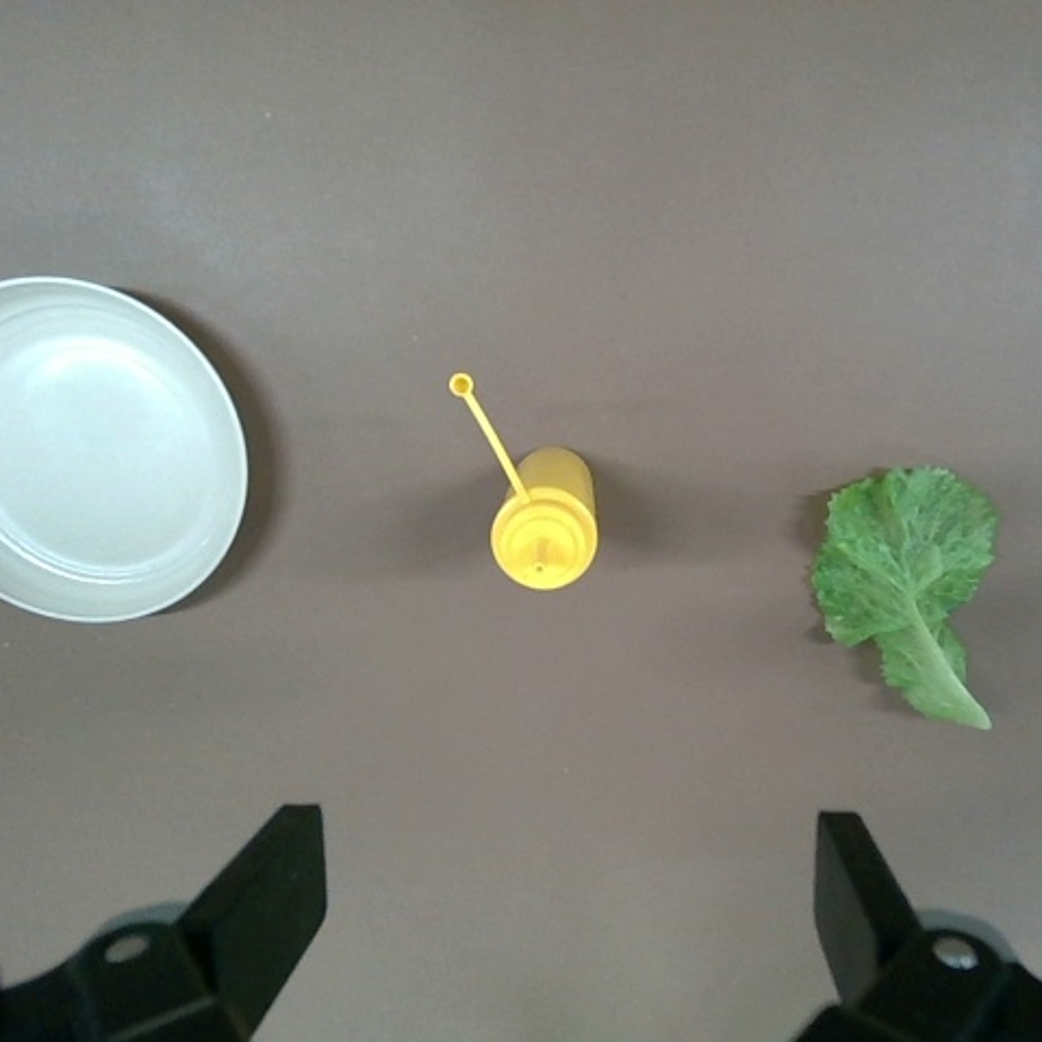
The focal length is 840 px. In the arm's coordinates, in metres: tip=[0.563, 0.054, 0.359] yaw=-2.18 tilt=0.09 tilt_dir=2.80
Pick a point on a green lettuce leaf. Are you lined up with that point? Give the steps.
Green lettuce leaf: pixel (904, 554)
Where the gripper would land: (592, 563)
Offset right in the picture ≈ 0.186 m
Offset up in the picture ≈ -0.030 m
Picture right, in the arm's axes = (cos(yaw), sin(yaw)) = (cos(-2.18), sin(-2.18)) = (-0.572, -0.820)
Picture up, in the arm's axes = (-sin(yaw), cos(yaw)) = (0.820, -0.572)
Move = offset right × picture right + offset up × picture up = 0.186 × (-0.572, -0.820) + (-0.030) × (0.820, -0.572) = (-0.131, -0.135) m
Goal = tip + move = (0.563, 0.054) + (-0.131, -0.135) = (0.432, -0.081) m
Length of the move = √((-0.131)² + (-0.135)²) = 0.188 m
Lined up (within 0.02 m)? 0.188 ≥ 0.02, so no
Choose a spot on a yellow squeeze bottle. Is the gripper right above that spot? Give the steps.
Yellow squeeze bottle: pixel (543, 526)
Where the gripper would land: (592, 563)
Offset right in the picture ≈ -0.021 m
Offset up in the picture ≈ 0.018 m
Picture right, in the arm's axes = (cos(yaw), sin(yaw)) = (cos(-2.18), sin(-2.18)) = (-0.572, -0.820)
Picture up, in the arm's axes = (-sin(yaw), cos(yaw)) = (0.820, -0.572)
Move = offset right × picture right + offset up × picture up = -0.021 × (-0.572, -0.820) + 0.018 × (0.820, -0.572) = (0.027, 0.007) m
Goal = tip + move = (0.563, 0.054) + (0.027, 0.007) = (0.590, 0.061) m
Length of the move = √(0.027² + 0.007²) = 0.028 m
Lined up (within 0.02 m)? 0.028 ≥ 0.02, so no
